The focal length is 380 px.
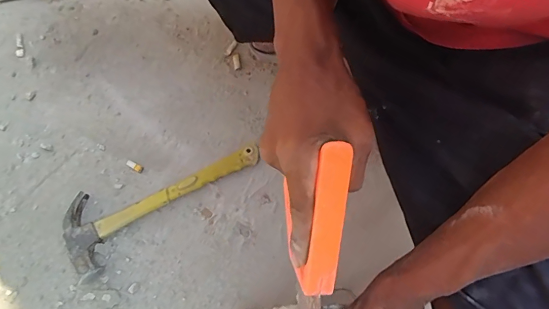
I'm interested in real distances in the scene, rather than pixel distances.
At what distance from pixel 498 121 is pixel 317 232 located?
0.171 m

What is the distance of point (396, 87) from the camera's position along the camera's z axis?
13.30 inches

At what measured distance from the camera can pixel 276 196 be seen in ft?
1.803

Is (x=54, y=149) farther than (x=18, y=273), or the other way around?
(x=54, y=149)

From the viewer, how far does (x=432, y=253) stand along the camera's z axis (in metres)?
0.277

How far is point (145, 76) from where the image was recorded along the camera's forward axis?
1.970ft

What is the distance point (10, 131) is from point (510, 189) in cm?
63.4

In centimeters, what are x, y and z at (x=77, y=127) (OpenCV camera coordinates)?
(-29.8, -4.1, 57.1)

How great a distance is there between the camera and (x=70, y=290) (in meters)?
0.495

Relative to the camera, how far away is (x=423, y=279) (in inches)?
10.92

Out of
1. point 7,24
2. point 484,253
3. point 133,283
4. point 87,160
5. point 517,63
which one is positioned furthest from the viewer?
point 7,24

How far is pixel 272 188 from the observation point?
1.815 feet

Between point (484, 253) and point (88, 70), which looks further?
point (88, 70)

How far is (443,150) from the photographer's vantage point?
324 millimetres

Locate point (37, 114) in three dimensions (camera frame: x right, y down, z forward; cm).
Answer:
(-36.3, -6.2, 57.7)

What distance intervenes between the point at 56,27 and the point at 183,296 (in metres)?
0.470

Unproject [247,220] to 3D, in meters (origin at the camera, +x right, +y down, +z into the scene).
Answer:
(-0.039, 0.093, 0.538)

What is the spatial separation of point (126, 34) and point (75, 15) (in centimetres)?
9.1

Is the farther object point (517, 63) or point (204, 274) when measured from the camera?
point (204, 274)

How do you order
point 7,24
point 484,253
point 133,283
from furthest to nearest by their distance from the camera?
point 7,24, point 133,283, point 484,253

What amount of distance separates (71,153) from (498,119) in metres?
0.543

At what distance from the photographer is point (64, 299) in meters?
0.493

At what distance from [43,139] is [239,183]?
299mm
